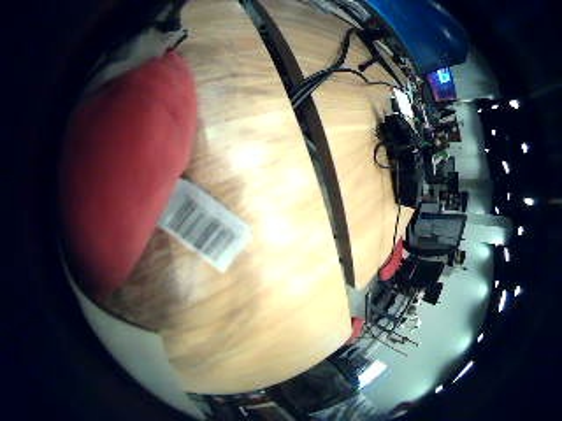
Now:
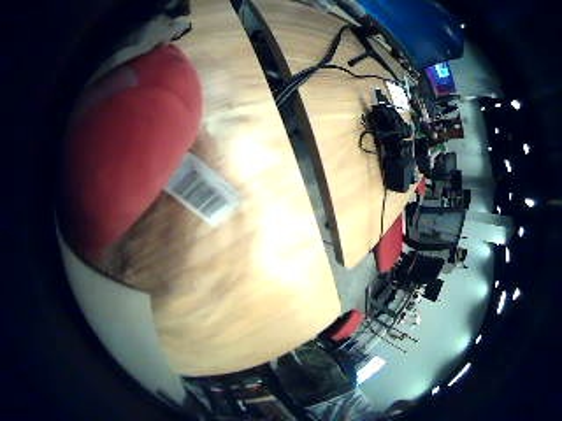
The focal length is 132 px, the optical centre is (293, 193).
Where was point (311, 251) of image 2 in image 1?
[332, 292]
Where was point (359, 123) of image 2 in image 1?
[373, 135]
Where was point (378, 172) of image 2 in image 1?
[390, 187]
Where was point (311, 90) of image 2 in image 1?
[325, 97]
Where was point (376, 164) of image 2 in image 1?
[389, 178]
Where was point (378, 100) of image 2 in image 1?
[393, 111]
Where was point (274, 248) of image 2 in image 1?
[293, 298]
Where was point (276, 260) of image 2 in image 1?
[294, 309]
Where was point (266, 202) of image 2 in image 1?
[283, 252]
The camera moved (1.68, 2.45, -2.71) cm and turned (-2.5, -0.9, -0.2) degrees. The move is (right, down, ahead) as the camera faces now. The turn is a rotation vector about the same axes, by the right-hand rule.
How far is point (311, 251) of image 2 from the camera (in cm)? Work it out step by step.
Same point in image 1: (332, 292)
Lens distortion: too large to triangulate
Estimated depth ≈ 12.7 cm
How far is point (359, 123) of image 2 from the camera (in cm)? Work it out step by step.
Same point in image 1: (373, 135)
Lens distortion: too large to triangulate
Estimated depth ≈ 21.7 cm
